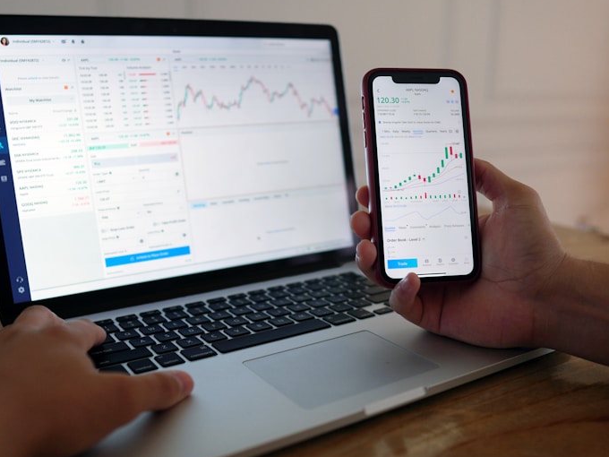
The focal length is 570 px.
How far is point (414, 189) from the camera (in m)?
0.59
